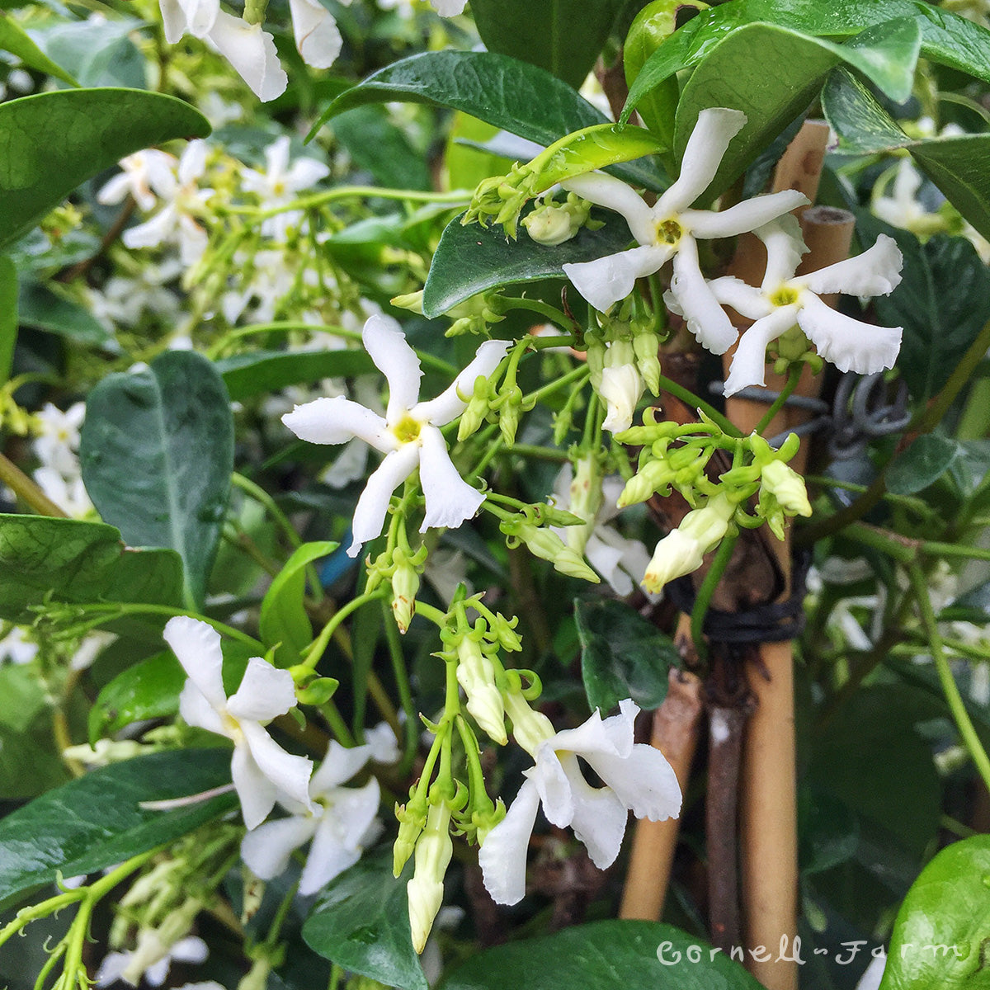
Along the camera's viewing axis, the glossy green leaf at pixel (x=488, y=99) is 16.5 centimeters out.
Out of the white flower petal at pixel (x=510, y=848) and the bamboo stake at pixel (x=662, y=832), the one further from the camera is the bamboo stake.
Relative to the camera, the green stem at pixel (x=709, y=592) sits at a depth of 17.7 centimeters.
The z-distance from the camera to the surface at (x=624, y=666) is 18.1 centimeters.
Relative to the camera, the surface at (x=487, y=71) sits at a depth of 16.7 centimeters.
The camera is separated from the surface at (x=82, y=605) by 18.7 centimeters.
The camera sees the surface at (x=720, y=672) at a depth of 19.0 centimeters.
